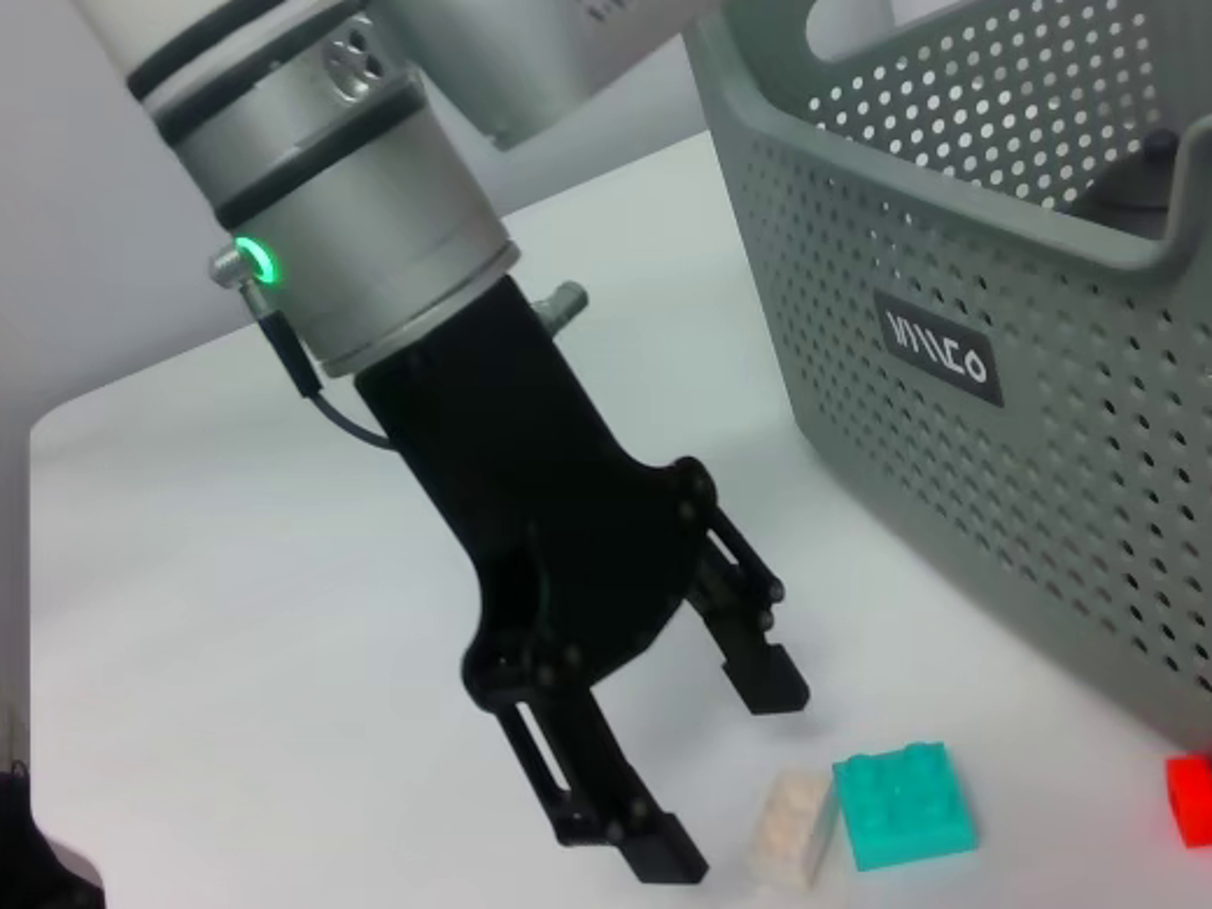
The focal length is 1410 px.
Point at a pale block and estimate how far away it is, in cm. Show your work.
Position in the image: (788, 826)
Edge pixels: (760, 815), (829, 838)
Apparent span = √((829 − 760)² + (838 − 815)²) = 73 px
Physical span ≈ 1.9 cm
Depth = focal length × physical span ÷ apparent span = 1410 × 1.9 ÷ 73 = 36.7 cm
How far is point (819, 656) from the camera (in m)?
0.455
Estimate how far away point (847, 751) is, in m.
0.417
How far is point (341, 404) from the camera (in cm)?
72.6
